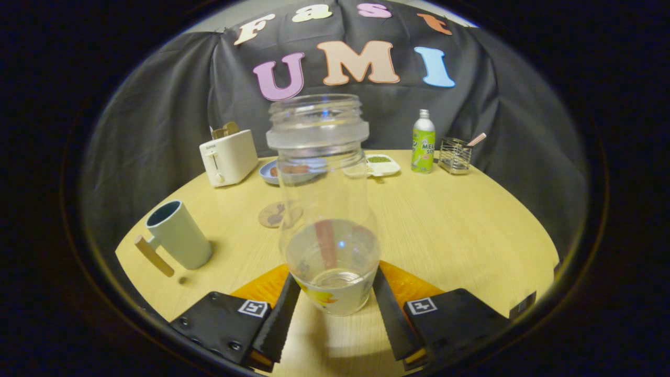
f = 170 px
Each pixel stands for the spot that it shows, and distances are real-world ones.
**Question:** What's the distance between the spot at (x=244, y=150) and the spot at (x=341, y=239)?
**Answer:** 55.2 cm

**Question:** How far away does the spot at (x=270, y=267) sit from the point where this was shot?
**Answer:** 19.9 cm

**Question:** Give me the direct distance from the spot at (x=248, y=105) to the spot at (x=400, y=91).
**Answer:** 76.3 cm

**Question:** please estimate depth for the spot at (x=277, y=115)
**Answer:** 6.1 cm

**Question:** Which is the more faraway one, the spot at (x=341, y=239) or the spot at (x=392, y=212)?
**Answer:** the spot at (x=392, y=212)

